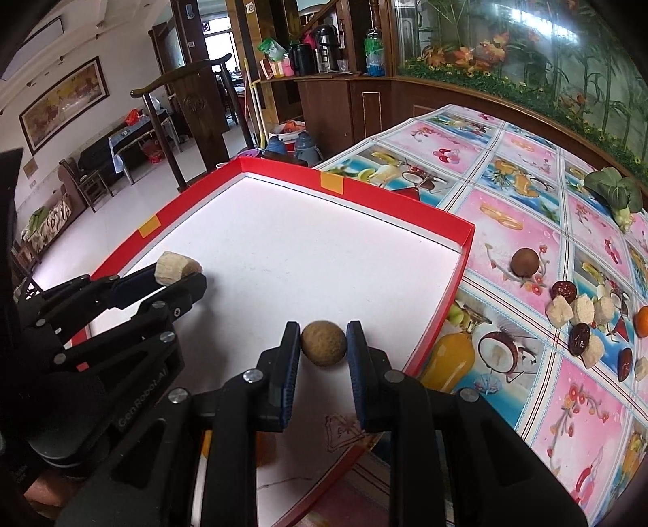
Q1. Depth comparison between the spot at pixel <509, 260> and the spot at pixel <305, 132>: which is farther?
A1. the spot at pixel <305, 132>

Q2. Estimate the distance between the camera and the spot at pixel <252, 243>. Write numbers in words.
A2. twenty centimetres

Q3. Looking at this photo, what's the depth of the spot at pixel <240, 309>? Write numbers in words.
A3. sixteen centimetres

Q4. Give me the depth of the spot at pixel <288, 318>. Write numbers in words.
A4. fifteen centimetres

